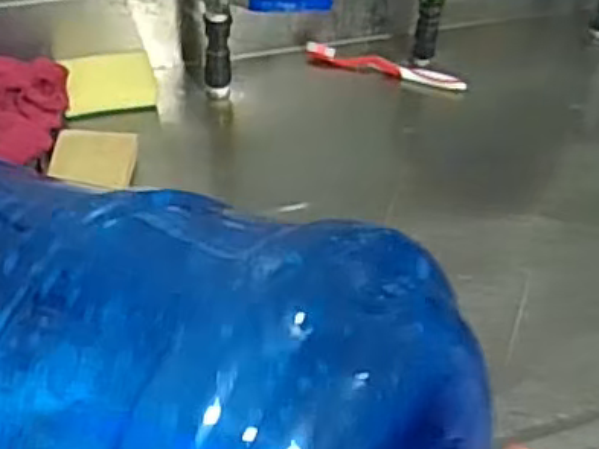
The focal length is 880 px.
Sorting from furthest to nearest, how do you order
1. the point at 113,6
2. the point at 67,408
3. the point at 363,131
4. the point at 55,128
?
the point at 363,131, the point at 113,6, the point at 55,128, the point at 67,408

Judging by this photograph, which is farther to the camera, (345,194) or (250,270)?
(345,194)

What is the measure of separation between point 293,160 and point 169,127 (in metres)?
0.204

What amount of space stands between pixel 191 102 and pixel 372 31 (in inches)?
9.72

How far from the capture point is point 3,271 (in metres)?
0.399

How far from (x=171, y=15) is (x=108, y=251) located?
651 mm

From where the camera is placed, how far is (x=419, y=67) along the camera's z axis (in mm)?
1031

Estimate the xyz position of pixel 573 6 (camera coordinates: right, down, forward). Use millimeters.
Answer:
(353, -280, 1144)

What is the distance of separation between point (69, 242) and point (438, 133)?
0.753m

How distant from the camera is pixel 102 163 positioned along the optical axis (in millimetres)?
844

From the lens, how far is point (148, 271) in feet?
1.211

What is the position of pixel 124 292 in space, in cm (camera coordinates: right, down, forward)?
(-7.3, 2.8, 36.4)

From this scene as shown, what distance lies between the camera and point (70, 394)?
344 millimetres

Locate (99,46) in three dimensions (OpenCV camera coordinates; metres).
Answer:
(-0.227, -0.202, 1.010)

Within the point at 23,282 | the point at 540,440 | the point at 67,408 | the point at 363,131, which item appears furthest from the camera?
the point at 363,131

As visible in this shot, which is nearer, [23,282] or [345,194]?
[23,282]

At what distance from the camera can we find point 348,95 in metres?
1.112

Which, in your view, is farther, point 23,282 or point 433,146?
point 433,146

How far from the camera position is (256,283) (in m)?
0.341

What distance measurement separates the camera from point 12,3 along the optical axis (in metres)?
0.928

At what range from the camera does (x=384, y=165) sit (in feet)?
3.761

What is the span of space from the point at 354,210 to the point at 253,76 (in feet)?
0.730

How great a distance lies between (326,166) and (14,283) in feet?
2.557
